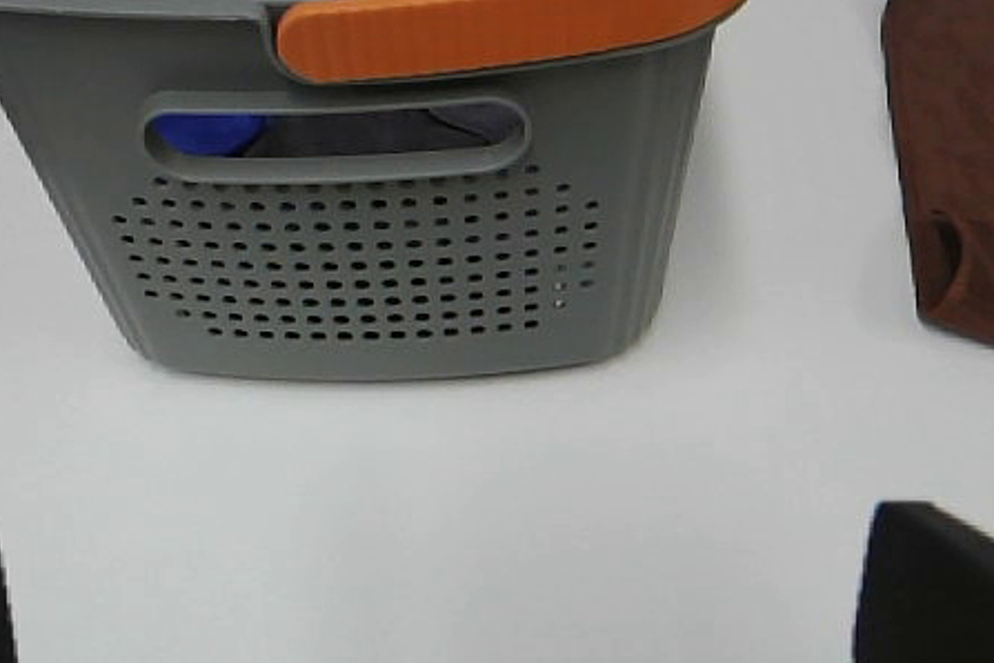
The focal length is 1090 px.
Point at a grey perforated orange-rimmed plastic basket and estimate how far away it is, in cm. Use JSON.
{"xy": [510, 254], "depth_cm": 38.8}
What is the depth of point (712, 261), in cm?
48.6
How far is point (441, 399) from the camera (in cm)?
44.6
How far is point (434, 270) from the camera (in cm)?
39.2
